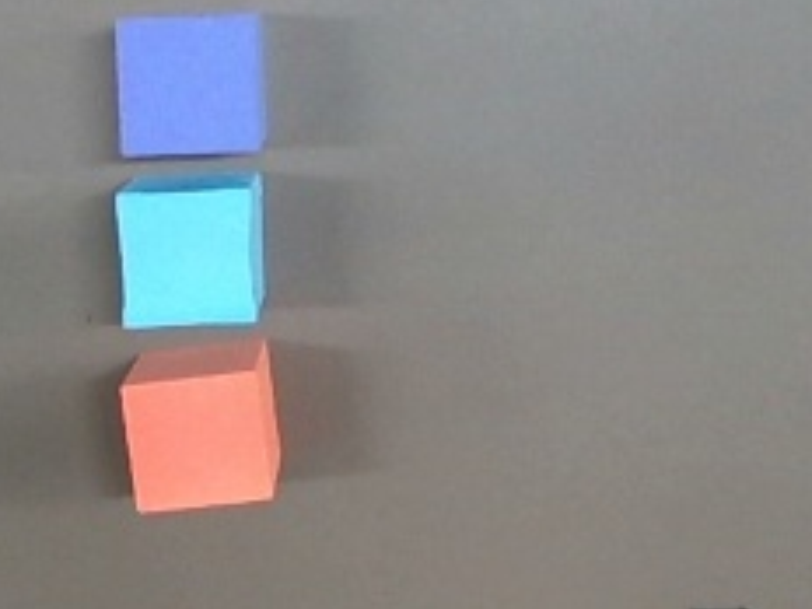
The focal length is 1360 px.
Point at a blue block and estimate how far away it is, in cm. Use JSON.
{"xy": [187, 229], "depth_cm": 60.1}
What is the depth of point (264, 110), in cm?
65.0
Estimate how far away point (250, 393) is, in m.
0.614
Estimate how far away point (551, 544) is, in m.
0.677
